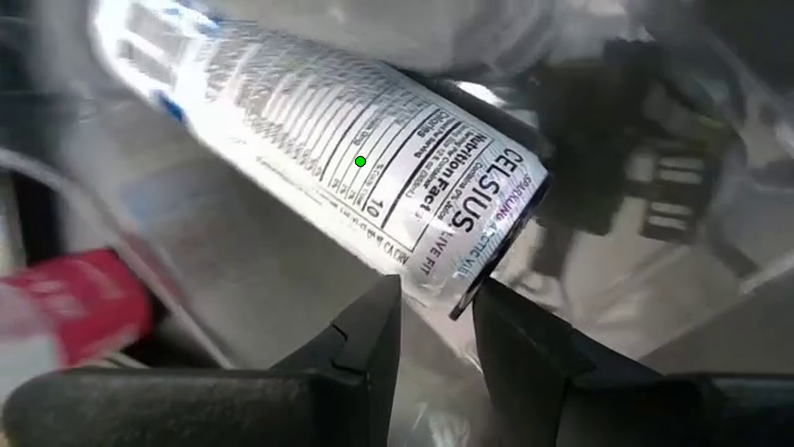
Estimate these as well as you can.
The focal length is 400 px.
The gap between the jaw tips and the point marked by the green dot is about four centimetres.
